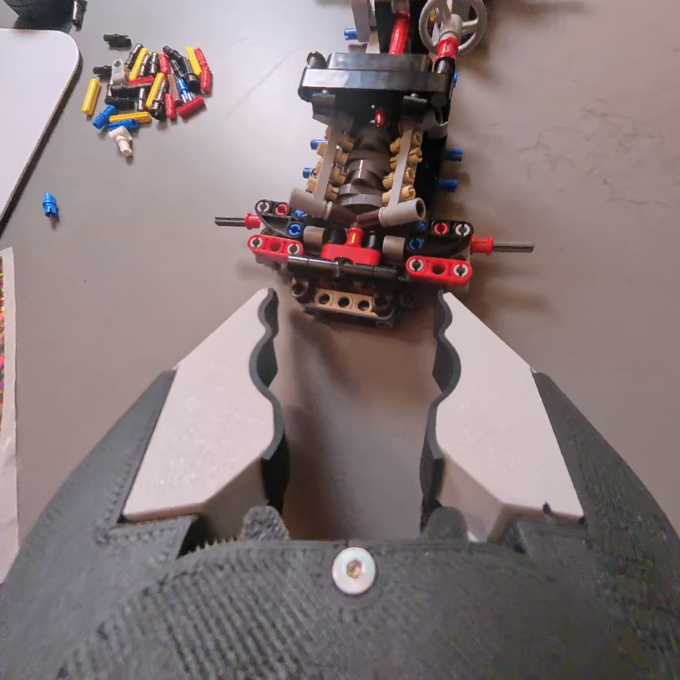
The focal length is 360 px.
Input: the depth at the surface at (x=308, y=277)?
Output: 14.2cm
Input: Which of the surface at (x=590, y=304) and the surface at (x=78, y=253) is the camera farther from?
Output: the surface at (x=78, y=253)
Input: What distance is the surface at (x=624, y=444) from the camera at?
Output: 12.8cm
